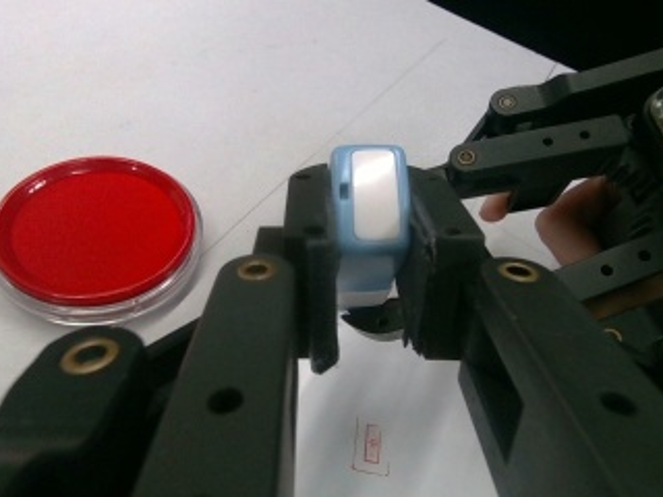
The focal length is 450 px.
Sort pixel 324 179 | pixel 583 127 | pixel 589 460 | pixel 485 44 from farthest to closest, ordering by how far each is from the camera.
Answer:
pixel 485 44, pixel 583 127, pixel 324 179, pixel 589 460

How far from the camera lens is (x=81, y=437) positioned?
48 millimetres

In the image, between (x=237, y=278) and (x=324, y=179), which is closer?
(x=237, y=278)

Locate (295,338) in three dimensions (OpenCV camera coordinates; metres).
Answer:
(-0.006, 0.014, 0.069)

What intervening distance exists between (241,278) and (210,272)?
125mm

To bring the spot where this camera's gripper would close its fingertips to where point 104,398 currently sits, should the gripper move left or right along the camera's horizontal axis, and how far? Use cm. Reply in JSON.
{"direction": "left", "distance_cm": 3.2}

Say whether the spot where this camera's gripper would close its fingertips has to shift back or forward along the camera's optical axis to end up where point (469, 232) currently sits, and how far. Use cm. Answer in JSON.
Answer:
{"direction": "back", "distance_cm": 2.4}

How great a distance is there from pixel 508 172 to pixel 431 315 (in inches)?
2.61

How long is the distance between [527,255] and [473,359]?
18.5 centimetres

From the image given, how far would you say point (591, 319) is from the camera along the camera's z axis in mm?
66

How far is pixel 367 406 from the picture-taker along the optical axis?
175 mm

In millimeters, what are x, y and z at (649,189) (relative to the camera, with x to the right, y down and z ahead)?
(91, -17, 128)

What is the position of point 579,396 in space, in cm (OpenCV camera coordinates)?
(2.9, 1.7, 5.2)

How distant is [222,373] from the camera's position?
0.185 feet

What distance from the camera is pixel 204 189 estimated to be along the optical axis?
223mm

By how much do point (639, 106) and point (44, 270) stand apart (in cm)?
20.7

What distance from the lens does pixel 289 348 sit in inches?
2.44

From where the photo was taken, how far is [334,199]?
10.0 centimetres

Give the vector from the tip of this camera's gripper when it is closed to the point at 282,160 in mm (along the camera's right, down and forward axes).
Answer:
(-32, -44, 142)

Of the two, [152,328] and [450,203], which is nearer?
[450,203]

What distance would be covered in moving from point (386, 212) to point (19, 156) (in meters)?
0.197

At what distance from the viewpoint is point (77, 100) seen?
24.1 centimetres

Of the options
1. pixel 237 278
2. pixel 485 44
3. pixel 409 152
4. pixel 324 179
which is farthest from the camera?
pixel 485 44

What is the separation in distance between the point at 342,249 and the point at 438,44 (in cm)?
34.7

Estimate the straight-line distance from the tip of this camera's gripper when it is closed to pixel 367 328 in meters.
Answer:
0.032

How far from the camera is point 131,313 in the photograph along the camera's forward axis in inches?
6.79

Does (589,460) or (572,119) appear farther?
(572,119)
